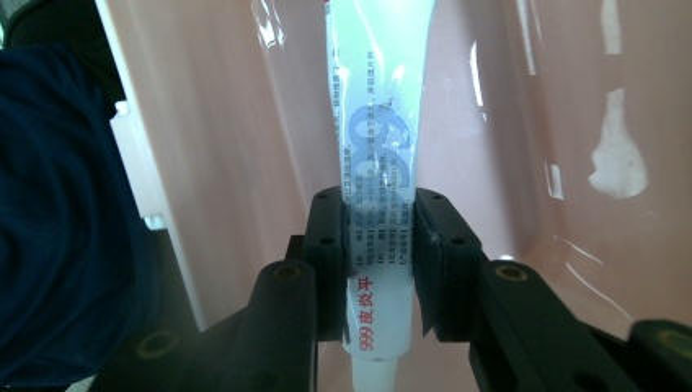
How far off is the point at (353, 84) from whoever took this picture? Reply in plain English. The point at (353, 84) sits about 8.5 cm away.
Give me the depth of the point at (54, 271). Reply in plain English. That's 28.8 cm.
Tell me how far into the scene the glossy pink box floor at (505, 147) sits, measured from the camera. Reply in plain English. Its depth is about 21.3 cm.
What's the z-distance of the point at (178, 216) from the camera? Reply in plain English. 11.6 cm, roughly.
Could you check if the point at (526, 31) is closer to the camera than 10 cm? Nope.
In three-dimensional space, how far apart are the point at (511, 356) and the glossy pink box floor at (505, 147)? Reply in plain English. roughly 18.0 cm
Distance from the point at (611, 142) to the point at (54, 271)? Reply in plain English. Roughly 41.1 cm in a straight line.
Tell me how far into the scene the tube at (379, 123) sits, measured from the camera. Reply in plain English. It's roughly 8.8 cm from the lens.
